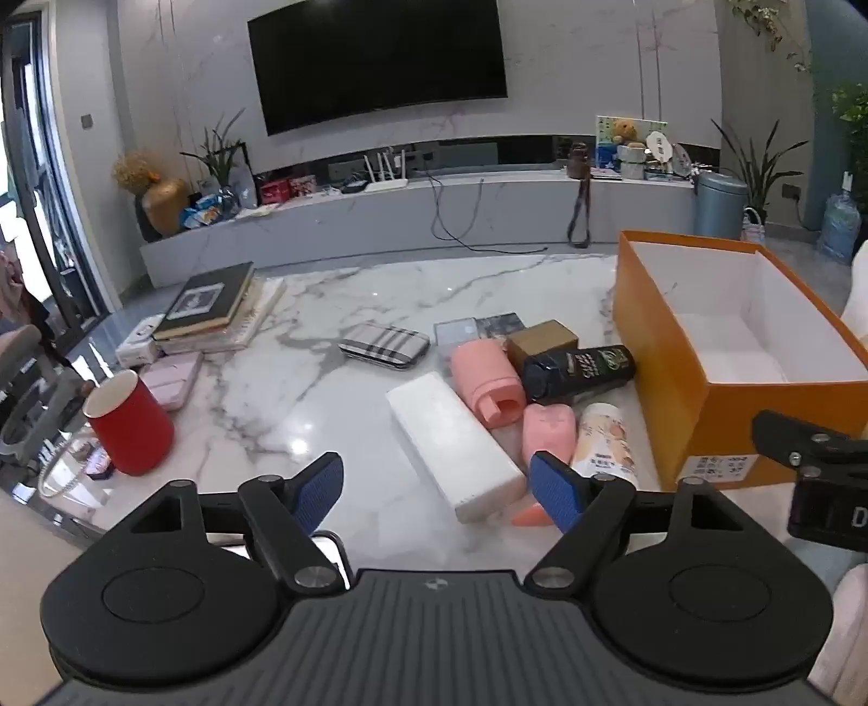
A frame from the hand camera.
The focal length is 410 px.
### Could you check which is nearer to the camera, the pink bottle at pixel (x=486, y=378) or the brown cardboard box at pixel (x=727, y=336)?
pink bottle

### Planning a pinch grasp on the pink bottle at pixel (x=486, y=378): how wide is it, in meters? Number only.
0.054

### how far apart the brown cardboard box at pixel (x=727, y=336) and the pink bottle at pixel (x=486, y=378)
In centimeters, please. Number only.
35.2

